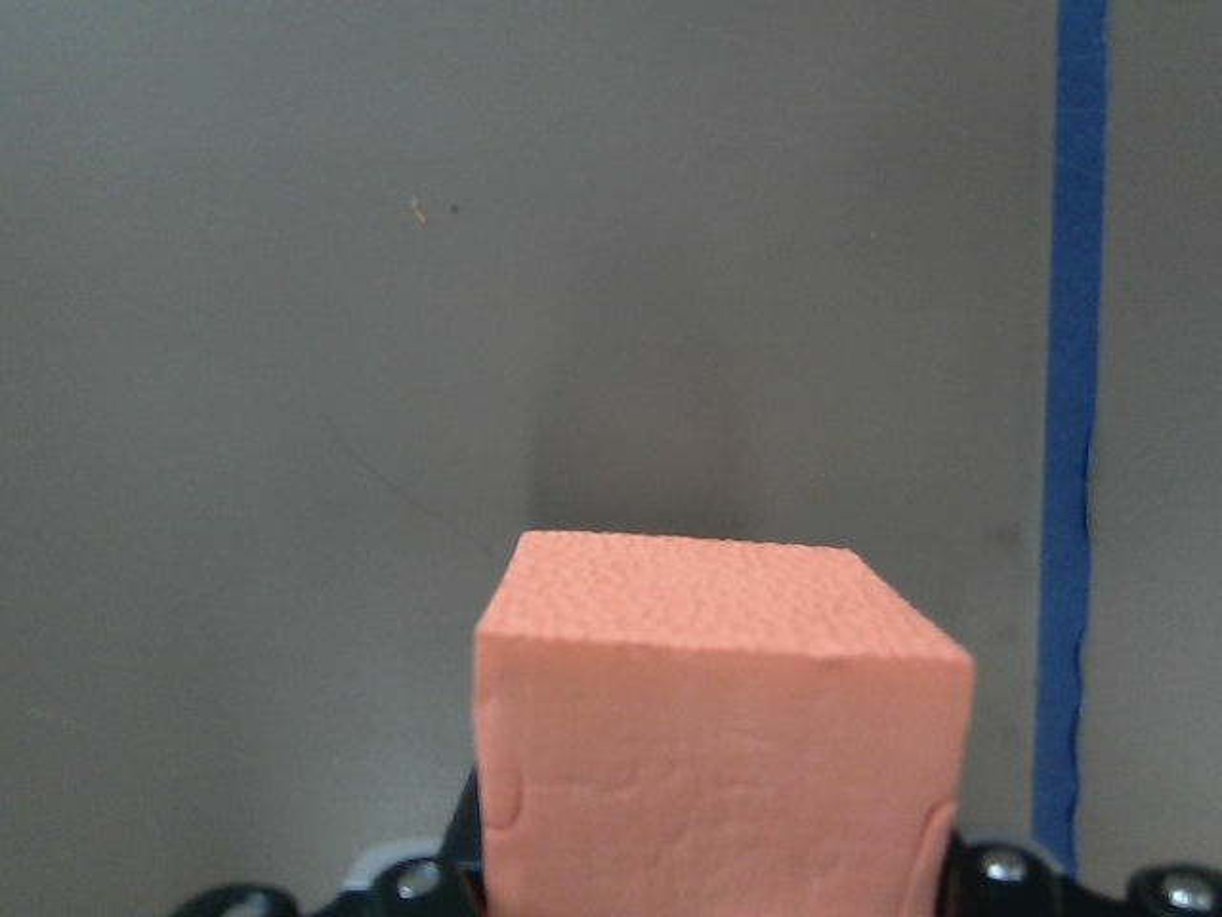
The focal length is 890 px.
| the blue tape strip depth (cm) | 17 |
